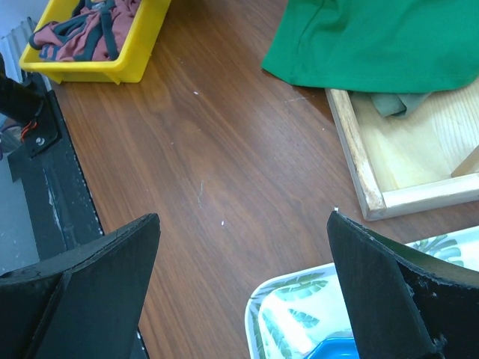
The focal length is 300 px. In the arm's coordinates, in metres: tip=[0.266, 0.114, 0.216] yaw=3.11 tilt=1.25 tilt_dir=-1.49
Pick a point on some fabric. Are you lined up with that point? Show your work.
Fabric: at (394, 46)
Where the gripper would land if lowered straight down: (300, 260)
Gap right in the image ≈ 0.122 m
Gap up in the image ≈ 0.203 m
Image right, in the arm's axes = (cos(yaw), sin(yaw)) = (cos(3.11), sin(3.11)) = (-1.000, 0.032)
Image up, in the arm's axes = (-sin(yaw), cos(yaw)) = (-0.032, -1.000)
Move = gap right * image right + gap up * image up = 0.122 * (-1.000, 0.032) + 0.203 * (-0.032, -1.000) = (-0.128, -0.199) m
New position = tip + move = (0.266, 0.114) + (-0.128, -0.199) = (0.138, -0.085) m
Length of the move = sqrt((-0.128)^2 + (-0.199)^2) = 0.237 m
Lined up (within 0.02 m)? 0.237 >= 0.02, so no
